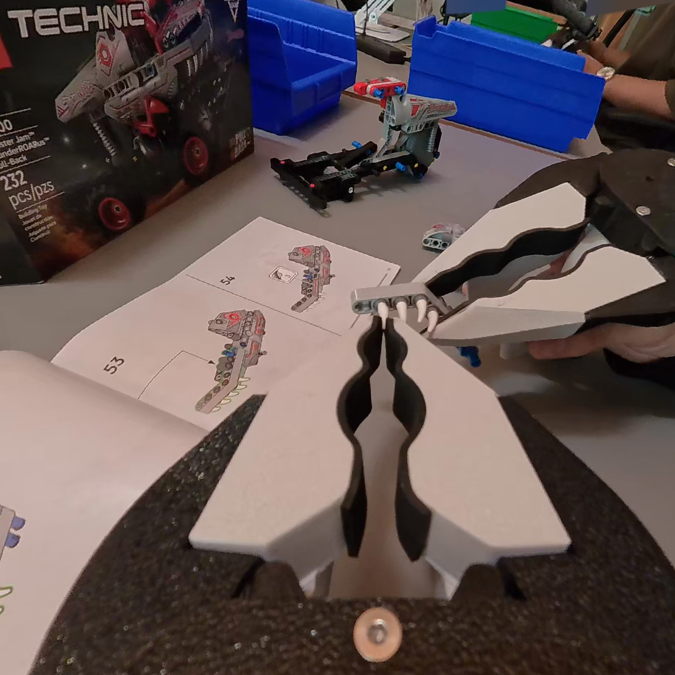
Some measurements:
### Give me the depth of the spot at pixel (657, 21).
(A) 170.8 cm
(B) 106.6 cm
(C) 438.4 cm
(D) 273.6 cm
B

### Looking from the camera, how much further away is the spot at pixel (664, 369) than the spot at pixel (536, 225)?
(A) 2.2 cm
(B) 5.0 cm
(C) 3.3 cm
B

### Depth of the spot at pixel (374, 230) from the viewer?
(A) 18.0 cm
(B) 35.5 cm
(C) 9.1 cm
B

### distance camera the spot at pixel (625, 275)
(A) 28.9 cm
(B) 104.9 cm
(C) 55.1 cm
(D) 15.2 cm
D

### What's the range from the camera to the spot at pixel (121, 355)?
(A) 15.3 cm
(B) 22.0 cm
B

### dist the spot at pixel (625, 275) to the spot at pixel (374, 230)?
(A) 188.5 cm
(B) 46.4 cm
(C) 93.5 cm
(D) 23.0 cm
D

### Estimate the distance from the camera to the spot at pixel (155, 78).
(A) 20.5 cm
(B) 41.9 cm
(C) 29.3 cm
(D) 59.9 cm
C

